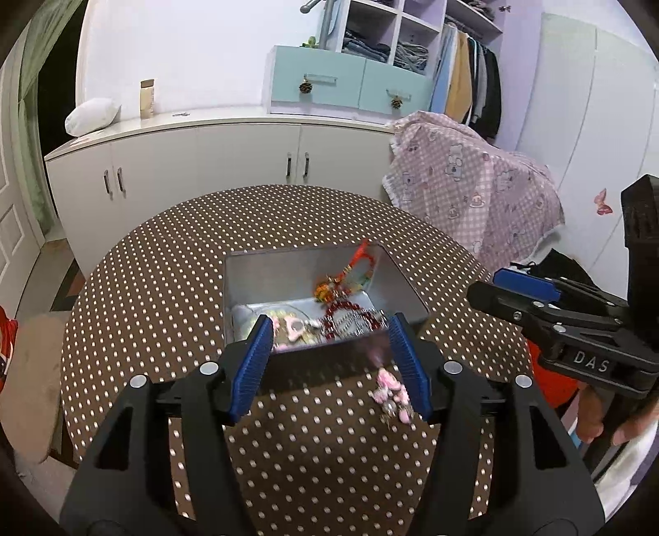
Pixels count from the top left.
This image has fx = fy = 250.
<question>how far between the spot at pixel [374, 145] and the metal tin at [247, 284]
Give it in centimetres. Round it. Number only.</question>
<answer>93</answer>
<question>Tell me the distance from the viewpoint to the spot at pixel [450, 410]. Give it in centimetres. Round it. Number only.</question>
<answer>5</answer>
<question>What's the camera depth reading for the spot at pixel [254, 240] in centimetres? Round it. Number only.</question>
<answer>32</answer>
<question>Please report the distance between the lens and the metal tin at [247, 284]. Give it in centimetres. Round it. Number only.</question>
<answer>21</answer>
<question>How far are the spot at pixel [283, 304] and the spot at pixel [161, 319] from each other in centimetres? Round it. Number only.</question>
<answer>12</answer>
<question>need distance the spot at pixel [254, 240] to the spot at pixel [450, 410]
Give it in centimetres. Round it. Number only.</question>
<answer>30</answer>
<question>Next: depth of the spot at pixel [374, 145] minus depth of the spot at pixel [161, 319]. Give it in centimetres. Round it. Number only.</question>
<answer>78</answer>
